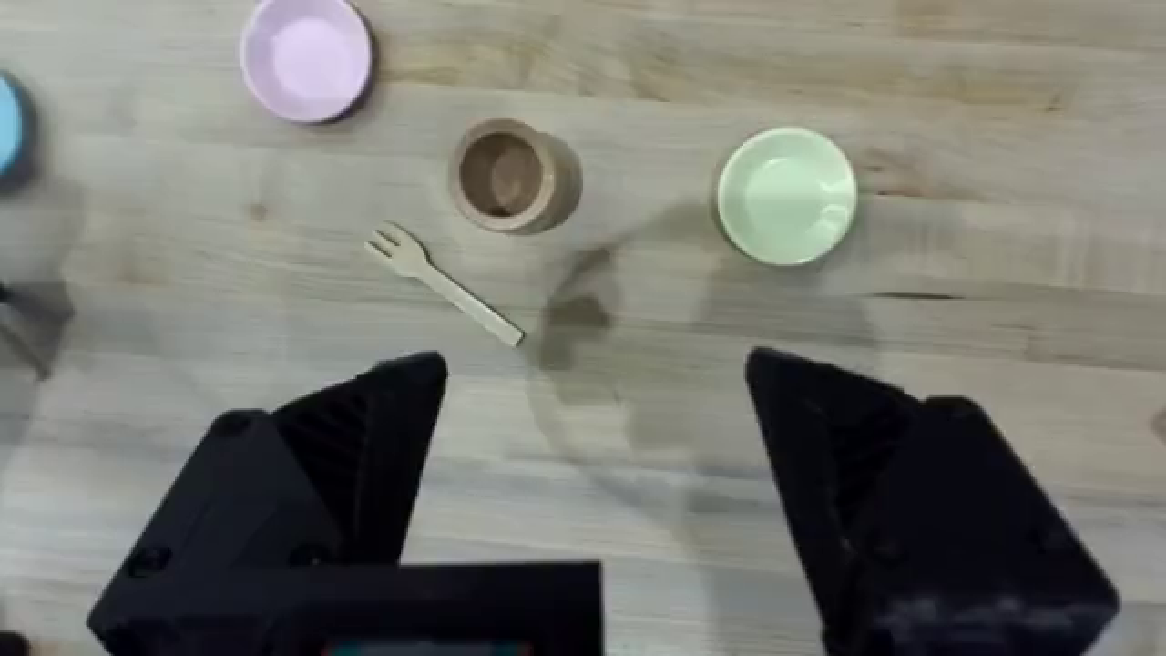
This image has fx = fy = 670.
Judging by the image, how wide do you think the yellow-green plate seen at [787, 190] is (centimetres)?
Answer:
Roughly 8 centimetres.
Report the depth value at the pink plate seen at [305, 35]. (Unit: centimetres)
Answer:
Roughly 40 centimetres.
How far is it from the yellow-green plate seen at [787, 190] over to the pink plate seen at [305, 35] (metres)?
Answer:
Roughly 0.30 metres.
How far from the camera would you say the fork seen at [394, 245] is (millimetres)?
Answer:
Roughly 414 millimetres.
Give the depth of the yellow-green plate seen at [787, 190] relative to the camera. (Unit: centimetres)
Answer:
Roughly 39 centimetres.
